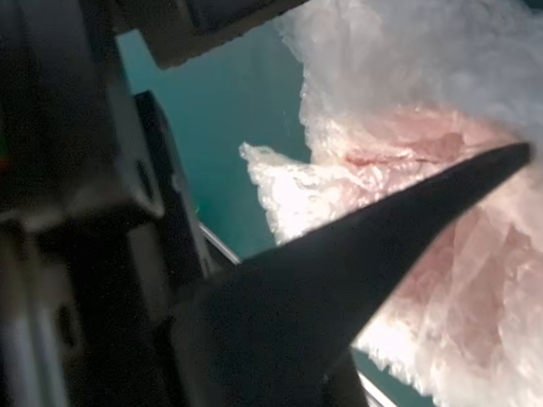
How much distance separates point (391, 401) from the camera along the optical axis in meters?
0.320

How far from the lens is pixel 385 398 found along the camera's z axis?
0.325 m

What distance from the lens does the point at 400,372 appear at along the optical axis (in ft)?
0.489

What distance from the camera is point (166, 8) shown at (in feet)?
0.373
